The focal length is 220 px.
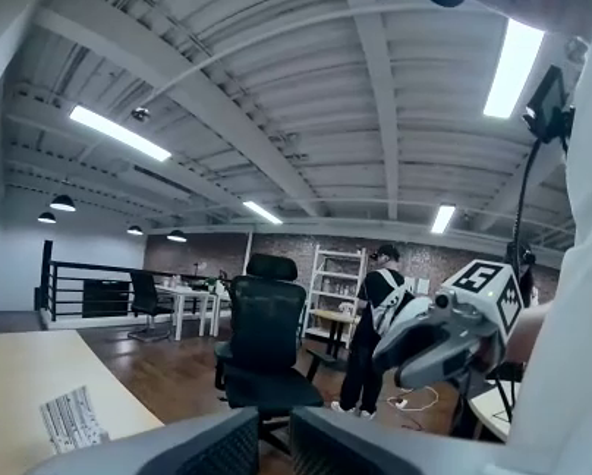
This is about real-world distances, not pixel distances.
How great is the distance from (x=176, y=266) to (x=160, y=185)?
2273 mm

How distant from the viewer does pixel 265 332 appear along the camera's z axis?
126.1 centimetres

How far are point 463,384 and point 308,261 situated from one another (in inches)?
178.16

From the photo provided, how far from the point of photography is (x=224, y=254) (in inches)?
204.05

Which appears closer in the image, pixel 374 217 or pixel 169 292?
pixel 169 292

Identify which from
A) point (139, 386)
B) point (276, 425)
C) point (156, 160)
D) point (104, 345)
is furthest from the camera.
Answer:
point (156, 160)

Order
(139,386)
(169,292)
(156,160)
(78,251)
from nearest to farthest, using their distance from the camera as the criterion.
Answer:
(139,386) → (169,292) → (156,160) → (78,251)

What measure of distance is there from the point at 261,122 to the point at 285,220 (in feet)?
8.092

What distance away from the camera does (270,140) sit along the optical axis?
2927mm

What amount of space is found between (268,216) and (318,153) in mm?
1575

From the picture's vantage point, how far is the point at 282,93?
2.153 meters

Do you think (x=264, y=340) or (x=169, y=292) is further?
(x=169, y=292)

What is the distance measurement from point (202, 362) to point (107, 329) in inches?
70.43

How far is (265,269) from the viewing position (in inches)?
56.56

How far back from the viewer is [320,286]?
446.4 centimetres

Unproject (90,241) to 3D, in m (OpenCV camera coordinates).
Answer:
(-4.740, -0.194, 3.970)

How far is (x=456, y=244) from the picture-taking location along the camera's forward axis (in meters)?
3.771

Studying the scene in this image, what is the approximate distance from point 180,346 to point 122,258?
3592mm

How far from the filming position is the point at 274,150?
119.55 inches

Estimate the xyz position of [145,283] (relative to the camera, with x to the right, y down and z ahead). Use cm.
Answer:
(-196.5, 52.8, 246.7)

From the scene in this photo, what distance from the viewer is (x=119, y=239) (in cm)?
452.9

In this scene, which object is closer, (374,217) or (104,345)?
(104,345)

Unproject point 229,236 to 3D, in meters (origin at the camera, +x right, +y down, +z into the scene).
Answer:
(-1.612, -0.053, 5.298)
